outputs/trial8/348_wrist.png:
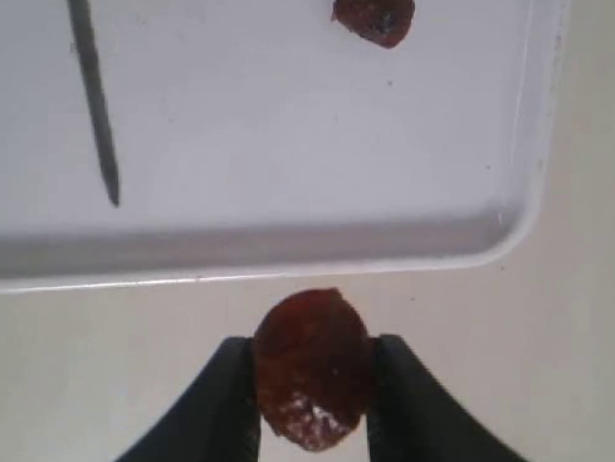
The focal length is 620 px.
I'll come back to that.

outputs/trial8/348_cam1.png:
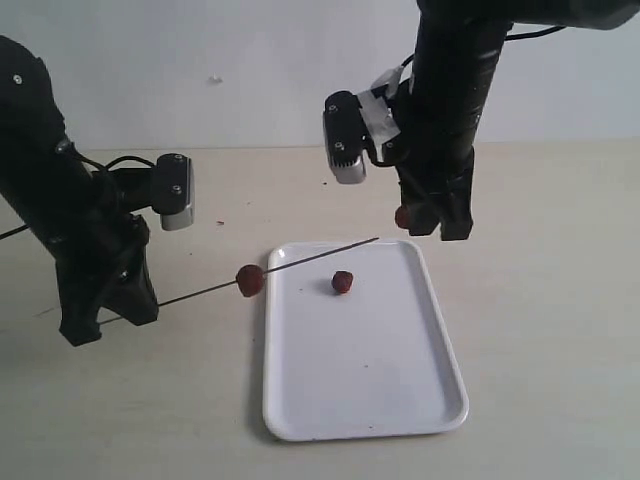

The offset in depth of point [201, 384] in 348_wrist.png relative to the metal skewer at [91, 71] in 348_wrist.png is -13.0 centimetres.
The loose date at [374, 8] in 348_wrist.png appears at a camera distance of 21.4 centimetres.
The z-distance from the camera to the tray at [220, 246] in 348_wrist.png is 25.8 centimetres.
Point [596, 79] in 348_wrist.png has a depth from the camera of 26.0 centimetres.
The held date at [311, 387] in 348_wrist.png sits 10.9 centimetres from the camera.
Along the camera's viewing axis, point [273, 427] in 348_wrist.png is 11.3 centimetres out.
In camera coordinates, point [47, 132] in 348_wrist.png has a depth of 23.2 centimetres.
